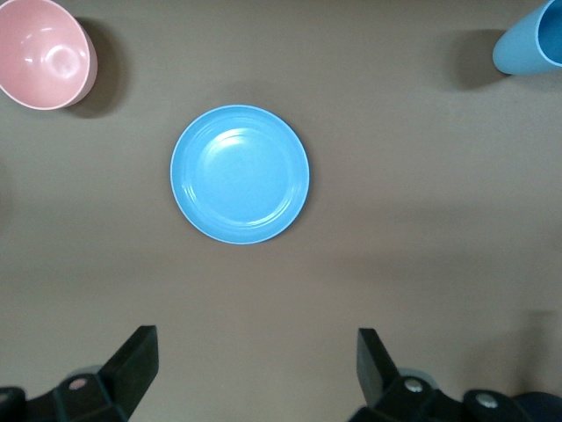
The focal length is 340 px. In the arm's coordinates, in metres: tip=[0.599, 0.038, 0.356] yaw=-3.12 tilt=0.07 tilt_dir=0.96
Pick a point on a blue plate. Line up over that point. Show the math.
Blue plate: pixel (241, 175)
Going straight down, the gripper lands at: (283, 213)
Gap right in the picture ≈ -0.062 m
Gap up in the picture ≈ 0.055 m
Picture right, in the arm's axes = (cos(yaw), sin(yaw)) = (cos(-3.12), sin(-3.12)) = (-1.000, -0.022)
Picture up, in the arm's axes = (-sin(yaw), cos(yaw)) = (0.022, -1.000)
Move = gap right × picture right + gap up × picture up = -0.062 × (-1.000, -0.022) + 0.055 × (0.022, -1.000) = (0.063, -0.054) m
Goal = tip + move = (0.599, 0.038) + (0.063, -0.054) = (0.662, -0.016) m
Length of the move = √(0.063² + (-0.054)²) = 0.083 m
Lined up before the move (within 0.02 m)? 0.083 ≥ 0.02, so no
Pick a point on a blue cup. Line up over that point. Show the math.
Blue cup: pixel (531, 39)
Going straight down, the gripper lands at: (283, 213)
Gap right in the picture ≈ 0.282 m
Gap up in the picture ≈ 0.210 m
Picture right, in the arm's axes = (cos(yaw), sin(yaw)) = (cos(-3.12), sin(-3.12)) = (-1.000, -0.022)
Picture up, in the arm's axes = (-sin(yaw), cos(yaw)) = (0.022, -1.000)
Move = gap right × picture right + gap up × picture up = 0.282 × (-1.000, -0.022) + 0.210 × (0.022, -1.000) = (-0.277, -0.216) m
Goal = tip + move = (0.599, 0.038) + (-0.277, -0.216) = (0.322, -0.178) m
Length of the move = √((-0.277)² + (-0.216)²) = 0.351 m
Lined up before the move (within 0.02 m)? 0.351 ≥ 0.02, so no
